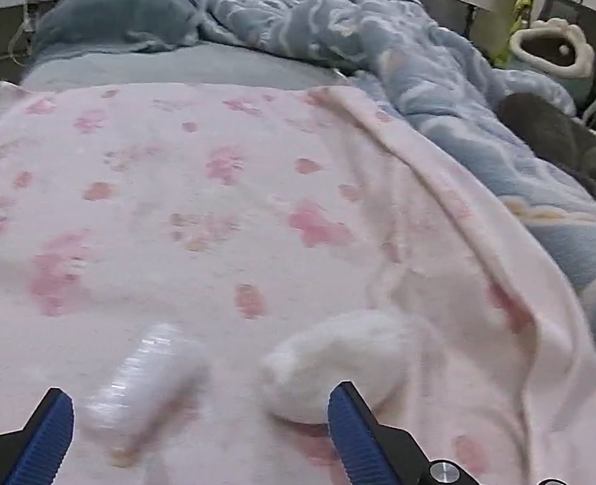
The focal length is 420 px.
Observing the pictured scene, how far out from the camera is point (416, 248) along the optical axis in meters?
0.30

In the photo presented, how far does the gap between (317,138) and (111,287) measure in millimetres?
326

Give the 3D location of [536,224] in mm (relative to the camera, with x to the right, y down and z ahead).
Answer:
(178, -16, 276)

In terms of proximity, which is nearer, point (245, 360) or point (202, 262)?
point (245, 360)

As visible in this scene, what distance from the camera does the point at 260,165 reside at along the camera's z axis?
0.41 metres

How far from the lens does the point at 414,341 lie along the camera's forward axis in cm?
22.3

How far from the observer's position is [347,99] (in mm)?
490

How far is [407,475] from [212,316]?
0.596 feet

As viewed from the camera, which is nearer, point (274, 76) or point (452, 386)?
point (452, 386)

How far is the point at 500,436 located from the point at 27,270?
1.032 ft

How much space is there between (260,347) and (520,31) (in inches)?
77.75

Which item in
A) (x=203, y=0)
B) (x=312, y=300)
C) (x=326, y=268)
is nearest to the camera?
(x=312, y=300)

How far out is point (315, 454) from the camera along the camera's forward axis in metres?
0.18

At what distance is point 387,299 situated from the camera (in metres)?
0.26

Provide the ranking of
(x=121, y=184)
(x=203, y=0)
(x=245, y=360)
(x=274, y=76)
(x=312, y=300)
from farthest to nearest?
(x=203, y=0) → (x=274, y=76) → (x=121, y=184) → (x=312, y=300) → (x=245, y=360)

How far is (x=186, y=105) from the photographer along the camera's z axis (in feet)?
1.69

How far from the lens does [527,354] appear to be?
8.65 inches

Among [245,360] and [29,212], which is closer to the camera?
[245,360]

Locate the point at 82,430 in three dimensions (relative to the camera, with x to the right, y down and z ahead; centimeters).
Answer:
(-9.7, 8.8, 16.3)

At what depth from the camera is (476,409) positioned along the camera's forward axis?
0.22 metres

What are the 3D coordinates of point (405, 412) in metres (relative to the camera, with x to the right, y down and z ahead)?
(0.054, 0.077, 0.184)

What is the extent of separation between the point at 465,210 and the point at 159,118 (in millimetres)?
357

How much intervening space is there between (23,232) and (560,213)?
15.88 inches
